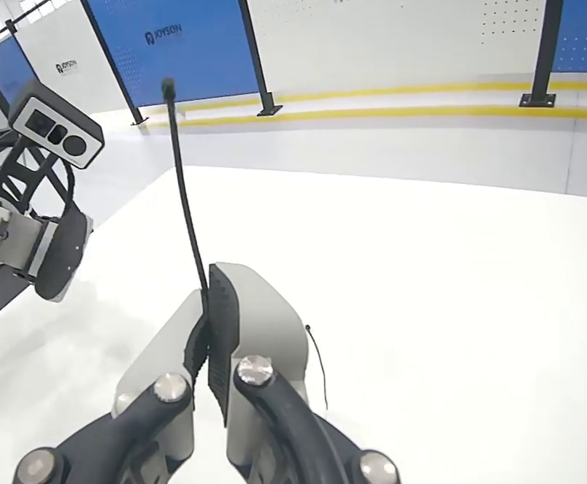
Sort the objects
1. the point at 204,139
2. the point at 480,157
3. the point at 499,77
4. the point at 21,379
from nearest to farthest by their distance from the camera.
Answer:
the point at 21,379
the point at 480,157
the point at 499,77
the point at 204,139

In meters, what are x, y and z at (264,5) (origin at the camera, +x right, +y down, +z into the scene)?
(-0.139, -1.122, 1.732)

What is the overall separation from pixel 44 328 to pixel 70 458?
17.61 inches

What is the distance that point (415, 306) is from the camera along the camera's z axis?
0.34 metres

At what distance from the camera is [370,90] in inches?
72.71

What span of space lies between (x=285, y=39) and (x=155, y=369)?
2.01 meters

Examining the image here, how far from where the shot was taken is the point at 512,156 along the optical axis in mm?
1446

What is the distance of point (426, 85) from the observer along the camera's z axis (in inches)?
68.79

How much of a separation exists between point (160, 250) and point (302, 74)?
1.68 m

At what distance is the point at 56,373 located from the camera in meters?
0.34

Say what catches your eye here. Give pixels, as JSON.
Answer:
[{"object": "thin black zip tie", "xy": [185, 196]}]

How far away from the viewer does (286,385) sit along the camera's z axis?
3.07 inches

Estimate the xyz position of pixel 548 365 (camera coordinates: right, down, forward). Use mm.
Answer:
(187, 92, 285)

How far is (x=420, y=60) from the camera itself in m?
1.69

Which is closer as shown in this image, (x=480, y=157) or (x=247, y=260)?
(x=247, y=260)

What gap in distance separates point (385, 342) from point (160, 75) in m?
2.39

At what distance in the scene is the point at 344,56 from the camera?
178.5 cm

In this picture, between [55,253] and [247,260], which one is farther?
[247,260]
